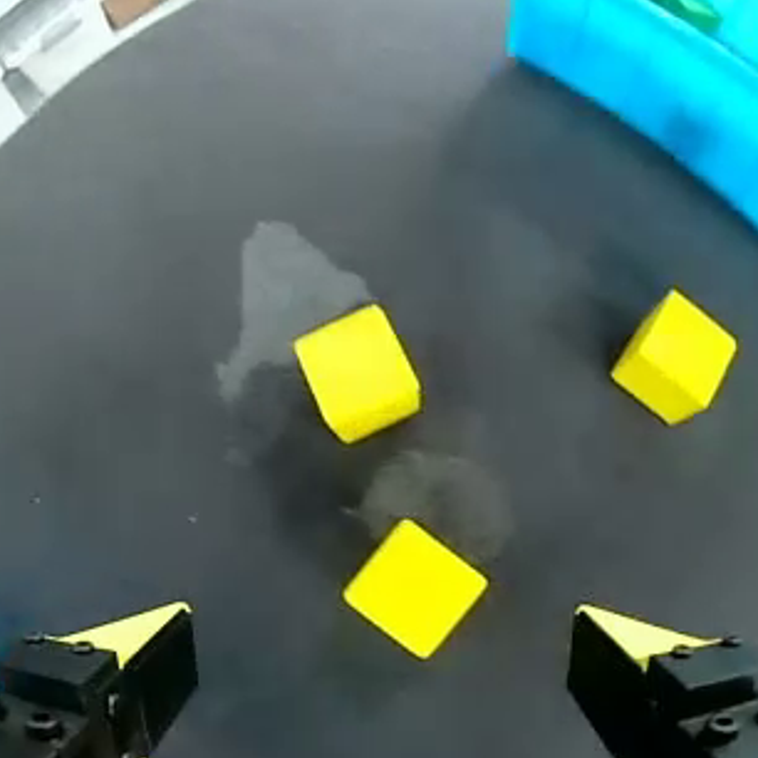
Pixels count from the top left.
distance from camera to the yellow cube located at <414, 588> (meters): 0.142
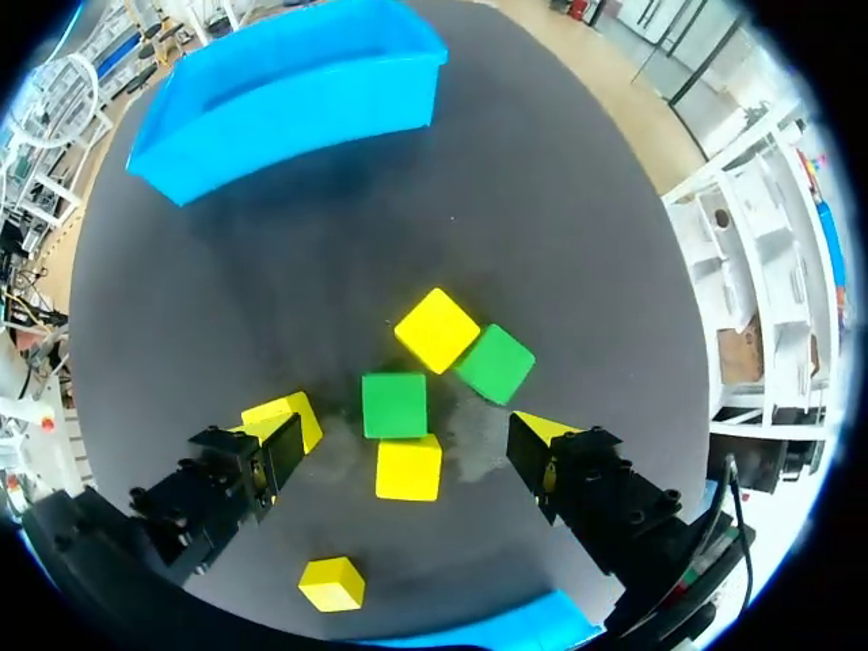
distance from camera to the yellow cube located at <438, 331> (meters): 0.130
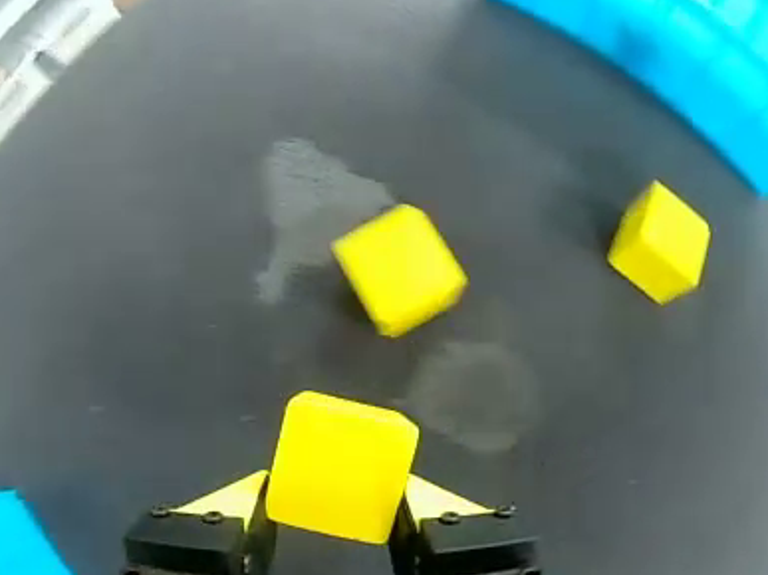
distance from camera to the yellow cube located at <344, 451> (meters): 0.095
